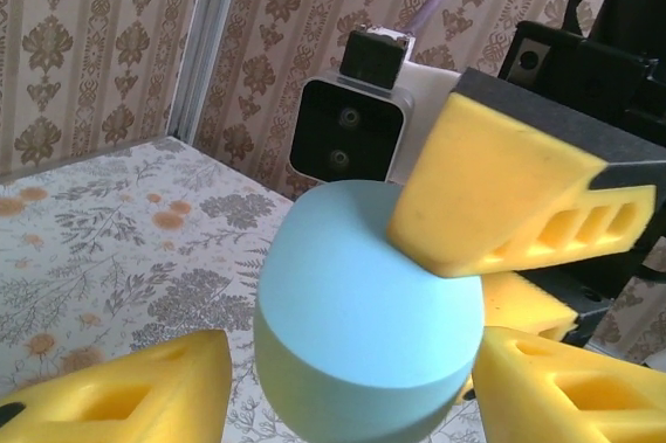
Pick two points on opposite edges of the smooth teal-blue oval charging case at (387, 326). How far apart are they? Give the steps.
Actual span: about 3.6 cm
Edge pixels: (259, 284), (475, 356)
Span in the image = sqrt((475 - 259)^2 + (356 - 284)^2) = 228 px
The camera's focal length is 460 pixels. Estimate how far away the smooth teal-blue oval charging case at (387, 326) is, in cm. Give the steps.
Depth = focal length * actual span / span in the image = 460 * 3.6 / 228 = 7.3 cm
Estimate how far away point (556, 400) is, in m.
0.063
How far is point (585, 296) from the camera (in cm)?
13.4
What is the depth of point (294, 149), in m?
0.184
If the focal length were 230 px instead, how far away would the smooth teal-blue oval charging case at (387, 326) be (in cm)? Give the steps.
Depth = focal length * actual span / span in the image = 230 * 3.6 / 228 = 3.6 cm
